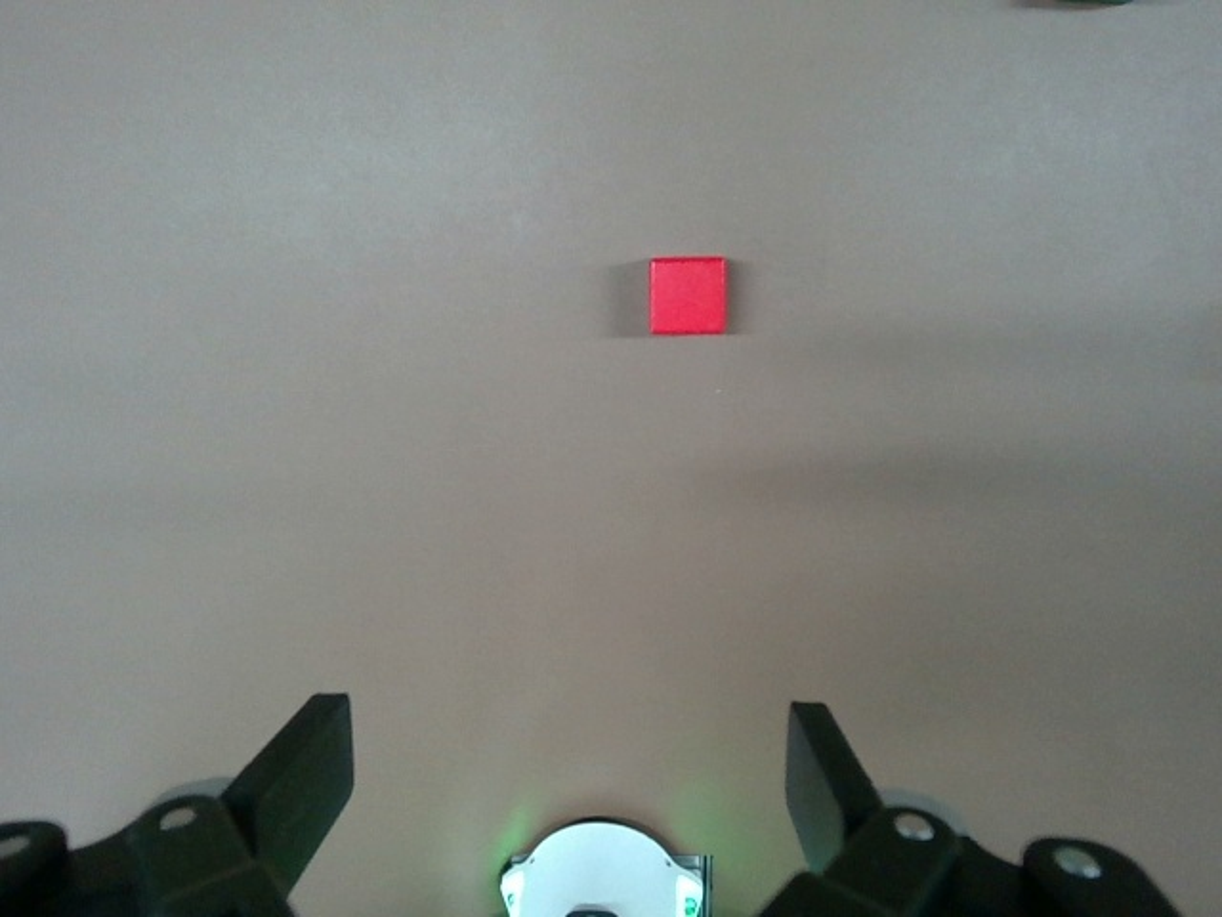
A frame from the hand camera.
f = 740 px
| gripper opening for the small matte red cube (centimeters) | 4.9 |
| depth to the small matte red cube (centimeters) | 49.2 |
